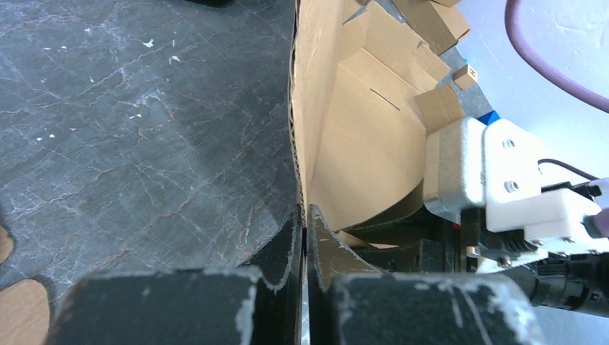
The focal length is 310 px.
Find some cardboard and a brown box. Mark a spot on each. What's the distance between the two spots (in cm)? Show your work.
Cardboard: at (437, 21), depth ≈ 54.7 cm
Brown box: at (466, 75), depth ≈ 57.9 cm
Difference in the image plane ≈ 11.1 cm
Depth difference = 57.9 − 54.7 = 3.2 cm
Straight-line distance = √(difference in the image plane² + depth difference²) = √(11.1² + 3.2²) = 11.6 cm
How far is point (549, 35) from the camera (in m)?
0.581
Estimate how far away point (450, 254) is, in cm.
16.6
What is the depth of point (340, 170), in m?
0.348
